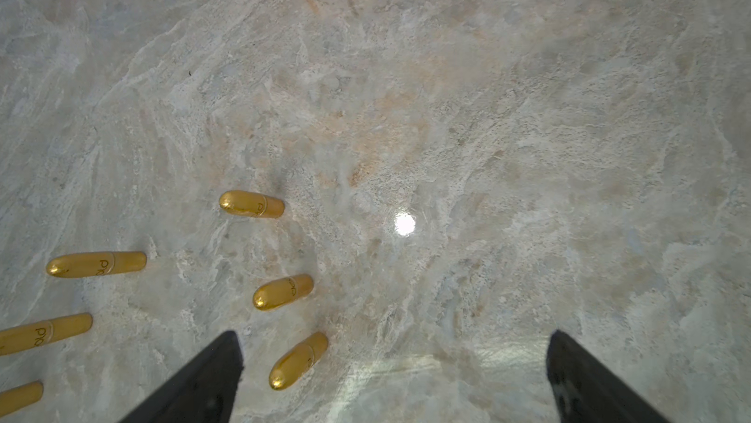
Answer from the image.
Prompt: The gold bullet-shaped lipstick tube at pixel (30, 336), relative to the gripper: left side or right side?
Response: left

Prompt: How far is the gold bullet-shaped lipstick tube at pixel (30, 336) in front of your fingers, counting only the gripper's forward direction?
Response: 11.1 cm

